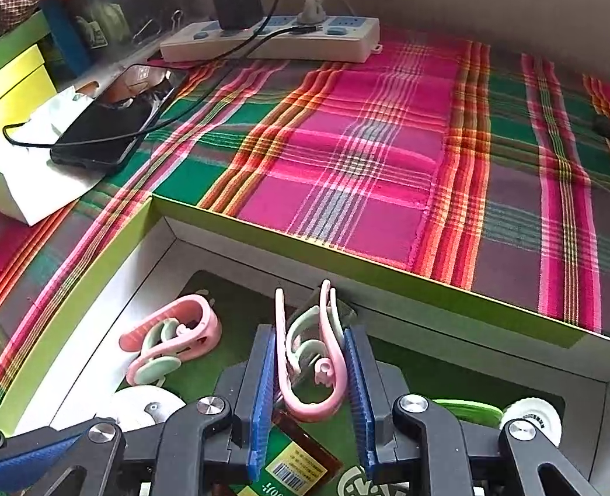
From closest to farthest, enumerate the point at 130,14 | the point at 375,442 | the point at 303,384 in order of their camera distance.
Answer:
the point at 375,442
the point at 303,384
the point at 130,14

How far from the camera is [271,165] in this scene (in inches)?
8.87

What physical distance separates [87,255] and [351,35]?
0.291 metres

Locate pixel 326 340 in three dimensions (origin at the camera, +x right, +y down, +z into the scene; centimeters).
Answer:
(0.7, 3.0, 11.3)

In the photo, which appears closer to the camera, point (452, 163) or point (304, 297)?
point (304, 297)

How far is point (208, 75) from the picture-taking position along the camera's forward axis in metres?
0.334

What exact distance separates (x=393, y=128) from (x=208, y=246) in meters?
0.148

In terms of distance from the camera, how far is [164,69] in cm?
32.7

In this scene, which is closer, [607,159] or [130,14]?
[607,159]

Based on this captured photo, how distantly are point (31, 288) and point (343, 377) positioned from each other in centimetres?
21.9

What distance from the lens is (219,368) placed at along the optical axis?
0.148 metres

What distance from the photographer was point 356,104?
0.258 m

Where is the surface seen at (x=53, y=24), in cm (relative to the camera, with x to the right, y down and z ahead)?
(-38.3, -34.0, 36.6)

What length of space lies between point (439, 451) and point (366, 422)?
19mm

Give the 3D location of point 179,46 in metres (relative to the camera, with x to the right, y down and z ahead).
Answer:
(-0.148, -0.237, 0.357)

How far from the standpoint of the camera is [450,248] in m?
0.172

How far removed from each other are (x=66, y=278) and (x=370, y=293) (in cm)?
18.7

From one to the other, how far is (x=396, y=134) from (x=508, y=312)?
15.5cm

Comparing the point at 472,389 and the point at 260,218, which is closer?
the point at 472,389

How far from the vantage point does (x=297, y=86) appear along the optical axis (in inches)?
11.28

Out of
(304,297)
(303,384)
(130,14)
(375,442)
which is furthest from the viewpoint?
(130,14)

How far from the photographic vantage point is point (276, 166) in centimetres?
22.3

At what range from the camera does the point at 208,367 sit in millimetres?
149
